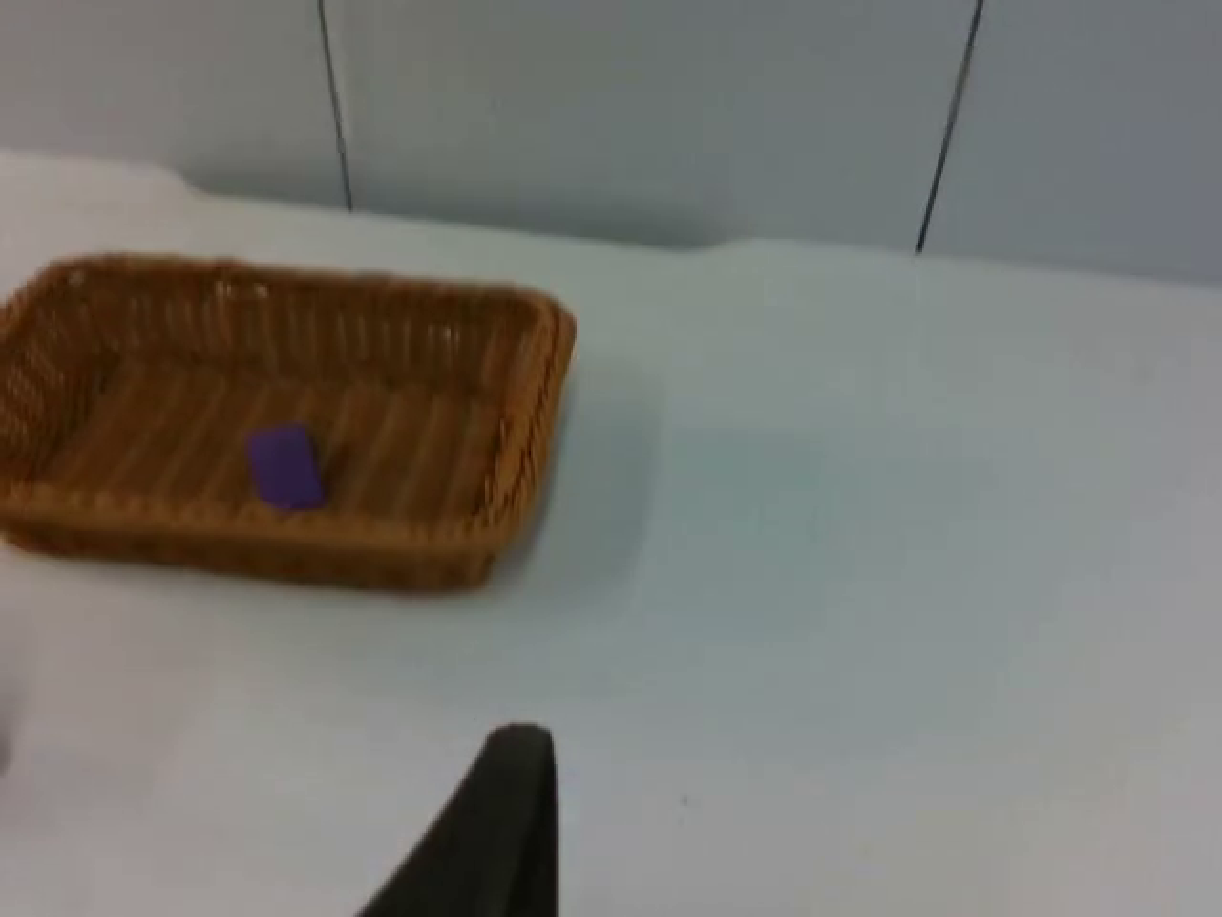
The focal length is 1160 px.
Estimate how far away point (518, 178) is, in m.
0.80
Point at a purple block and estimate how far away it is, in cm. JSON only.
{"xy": [283, 465], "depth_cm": 56.5}
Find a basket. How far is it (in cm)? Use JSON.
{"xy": [518, 440], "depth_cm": 54.0}
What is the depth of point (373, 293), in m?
0.62
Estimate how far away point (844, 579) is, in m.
0.55
